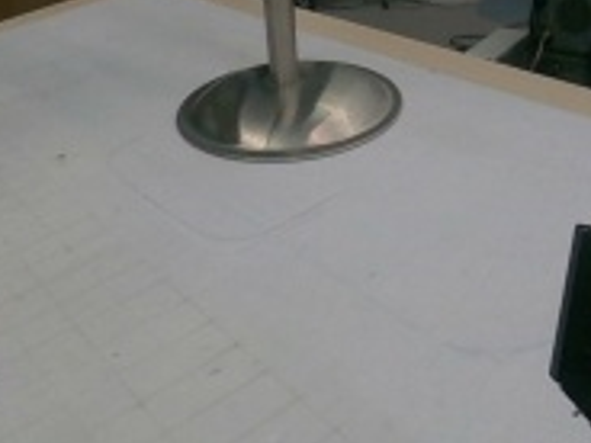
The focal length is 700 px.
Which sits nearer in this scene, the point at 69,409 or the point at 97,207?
the point at 69,409

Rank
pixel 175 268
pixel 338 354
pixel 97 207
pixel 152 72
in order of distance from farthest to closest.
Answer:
pixel 152 72, pixel 97 207, pixel 175 268, pixel 338 354

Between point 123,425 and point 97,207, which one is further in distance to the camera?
point 97,207

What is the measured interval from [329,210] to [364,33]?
0.267m

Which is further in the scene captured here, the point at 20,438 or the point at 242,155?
the point at 242,155

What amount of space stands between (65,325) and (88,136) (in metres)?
0.192

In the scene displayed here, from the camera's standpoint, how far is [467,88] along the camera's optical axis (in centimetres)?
47.4

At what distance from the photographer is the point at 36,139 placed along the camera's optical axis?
46.0 cm

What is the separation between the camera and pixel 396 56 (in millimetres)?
532

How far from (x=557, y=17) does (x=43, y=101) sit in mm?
1475

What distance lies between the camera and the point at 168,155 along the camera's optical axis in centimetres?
42.5

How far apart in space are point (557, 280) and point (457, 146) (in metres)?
0.125

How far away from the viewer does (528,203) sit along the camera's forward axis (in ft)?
1.177

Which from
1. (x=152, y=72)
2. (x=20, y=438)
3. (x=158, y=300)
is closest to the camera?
(x=20, y=438)

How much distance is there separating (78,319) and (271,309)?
8.7 cm

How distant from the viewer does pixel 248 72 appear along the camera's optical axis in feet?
1.667

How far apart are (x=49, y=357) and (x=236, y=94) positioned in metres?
0.248

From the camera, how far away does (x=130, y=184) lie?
15.79 inches

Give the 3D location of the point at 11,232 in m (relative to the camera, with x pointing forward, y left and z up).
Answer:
(0.366, 0.156, -0.006)

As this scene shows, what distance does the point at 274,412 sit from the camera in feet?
0.836

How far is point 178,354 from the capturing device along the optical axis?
282 millimetres

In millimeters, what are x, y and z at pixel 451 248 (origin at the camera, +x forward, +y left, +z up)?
(331, -69, -13)

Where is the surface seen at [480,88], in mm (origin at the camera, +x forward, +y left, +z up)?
(473, -116, 86)
